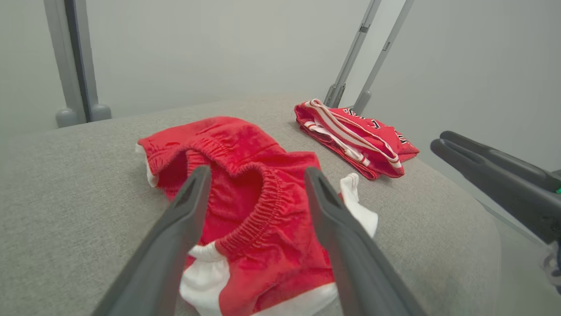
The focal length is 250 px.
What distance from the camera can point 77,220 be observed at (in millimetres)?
187

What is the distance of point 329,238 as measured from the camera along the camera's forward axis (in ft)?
0.261

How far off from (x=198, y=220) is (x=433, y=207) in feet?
1.271

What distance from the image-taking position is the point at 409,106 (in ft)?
3.652

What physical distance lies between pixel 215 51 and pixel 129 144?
472mm

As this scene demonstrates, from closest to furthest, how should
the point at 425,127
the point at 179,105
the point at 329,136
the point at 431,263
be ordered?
1. the point at 431,263
2. the point at 329,136
3. the point at 179,105
4. the point at 425,127

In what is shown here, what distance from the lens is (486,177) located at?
16.7cm

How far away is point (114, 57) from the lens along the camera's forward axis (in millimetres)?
501

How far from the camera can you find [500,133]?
0.887m

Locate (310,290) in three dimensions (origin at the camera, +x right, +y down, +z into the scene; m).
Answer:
(0.019, 0.084, 0.157)

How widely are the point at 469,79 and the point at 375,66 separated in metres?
0.396

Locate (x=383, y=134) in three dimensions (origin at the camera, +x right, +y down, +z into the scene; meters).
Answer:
(0.177, -0.040, 0.433)

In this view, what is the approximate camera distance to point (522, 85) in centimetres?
82.2

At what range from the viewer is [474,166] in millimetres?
178

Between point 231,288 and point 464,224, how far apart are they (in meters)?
0.371

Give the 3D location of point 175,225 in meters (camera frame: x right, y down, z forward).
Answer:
(-0.032, 0.021, 0.073)

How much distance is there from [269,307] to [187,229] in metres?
0.116

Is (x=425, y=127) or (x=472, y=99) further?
(x=425, y=127)

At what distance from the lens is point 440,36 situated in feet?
3.187

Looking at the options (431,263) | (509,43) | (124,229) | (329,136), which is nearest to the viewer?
(124,229)

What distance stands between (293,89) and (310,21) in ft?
0.848

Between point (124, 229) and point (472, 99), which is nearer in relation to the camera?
point (124, 229)

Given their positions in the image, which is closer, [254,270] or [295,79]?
[254,270]
